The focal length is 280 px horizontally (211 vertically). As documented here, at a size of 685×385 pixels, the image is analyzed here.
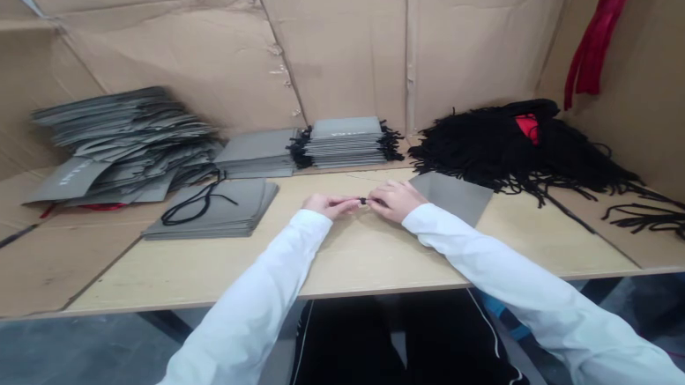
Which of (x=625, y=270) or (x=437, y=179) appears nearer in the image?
(x=625, y=270)

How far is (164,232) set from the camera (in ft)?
1.60

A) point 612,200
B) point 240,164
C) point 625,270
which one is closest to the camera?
point 625,270

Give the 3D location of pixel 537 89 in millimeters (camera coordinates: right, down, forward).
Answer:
(500, -352, 655)

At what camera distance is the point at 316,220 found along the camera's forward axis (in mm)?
396

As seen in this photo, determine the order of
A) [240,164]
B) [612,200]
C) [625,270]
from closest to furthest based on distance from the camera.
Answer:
[625,270]
[612,200]
[240,164]

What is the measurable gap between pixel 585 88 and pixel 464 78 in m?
0.26

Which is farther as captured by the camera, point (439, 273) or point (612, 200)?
point (612, 200)

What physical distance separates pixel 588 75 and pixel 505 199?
351 mm

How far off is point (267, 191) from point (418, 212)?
1.038 ft

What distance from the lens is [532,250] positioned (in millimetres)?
356

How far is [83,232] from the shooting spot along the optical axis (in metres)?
0.51

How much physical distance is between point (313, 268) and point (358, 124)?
0.52 meters

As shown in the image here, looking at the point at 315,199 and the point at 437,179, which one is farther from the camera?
the point at 437,179

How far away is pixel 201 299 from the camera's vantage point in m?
0.36

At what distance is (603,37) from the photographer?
0.42 metres

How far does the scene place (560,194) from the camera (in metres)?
0.45

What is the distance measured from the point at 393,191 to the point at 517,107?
1.415ft

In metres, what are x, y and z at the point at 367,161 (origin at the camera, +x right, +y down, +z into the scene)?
(0.060, -0.099, 0.649)

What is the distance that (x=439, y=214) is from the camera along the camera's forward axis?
0.37 meters

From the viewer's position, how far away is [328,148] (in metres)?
0.63

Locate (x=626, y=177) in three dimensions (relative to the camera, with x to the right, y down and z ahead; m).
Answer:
(0.508, -0.035, 0.458)

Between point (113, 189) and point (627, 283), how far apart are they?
1405mm
